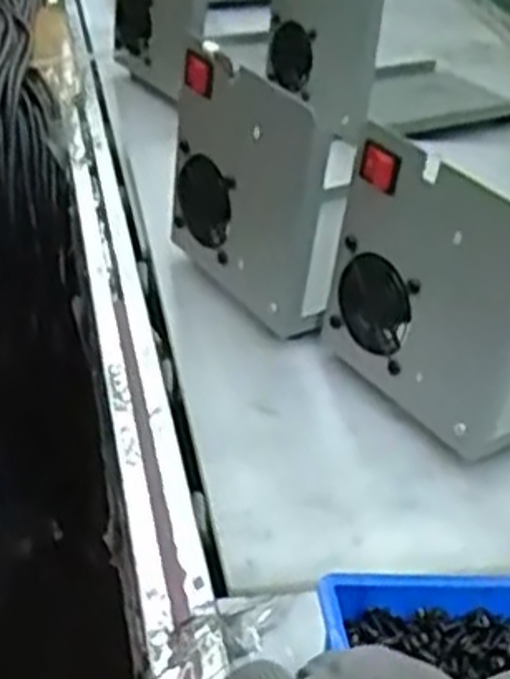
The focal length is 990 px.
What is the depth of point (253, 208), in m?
0.693
